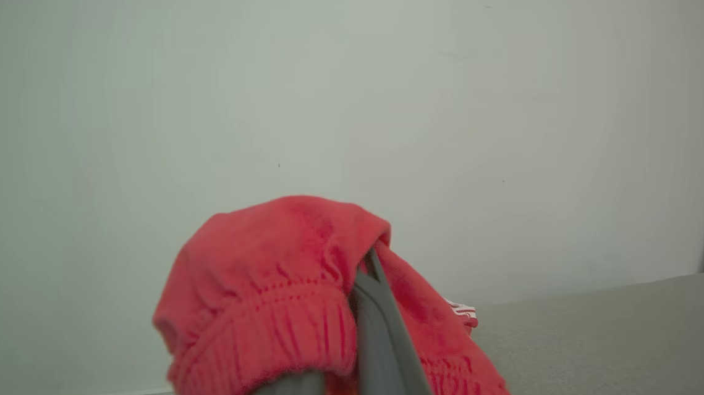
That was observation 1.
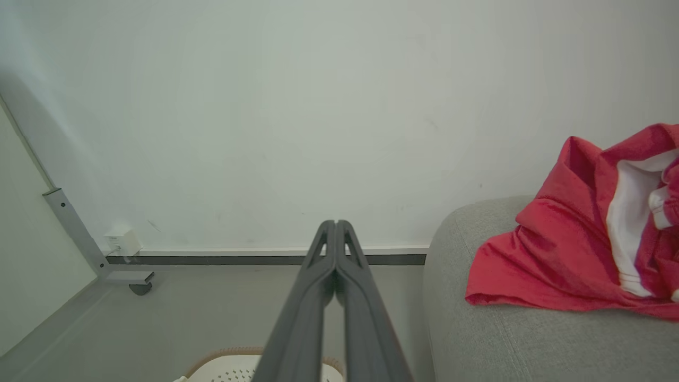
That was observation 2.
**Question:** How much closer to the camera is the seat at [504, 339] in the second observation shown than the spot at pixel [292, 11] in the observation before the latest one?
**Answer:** 37.1 cm.

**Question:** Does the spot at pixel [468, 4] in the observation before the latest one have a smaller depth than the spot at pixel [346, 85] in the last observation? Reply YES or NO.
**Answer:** NO.

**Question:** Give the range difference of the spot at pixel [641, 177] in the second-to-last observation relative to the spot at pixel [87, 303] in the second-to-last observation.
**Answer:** Roughly 22.6 cm.

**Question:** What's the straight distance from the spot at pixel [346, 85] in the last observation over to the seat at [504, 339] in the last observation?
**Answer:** Roughly 55.3 cm.

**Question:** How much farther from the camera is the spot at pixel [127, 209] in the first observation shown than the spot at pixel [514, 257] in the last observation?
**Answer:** 32.5 cm.

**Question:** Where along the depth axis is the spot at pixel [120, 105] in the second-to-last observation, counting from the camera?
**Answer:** Roughly 57.8 cm.

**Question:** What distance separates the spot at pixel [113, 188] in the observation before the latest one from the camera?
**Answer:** Roughly 59.5 cm.

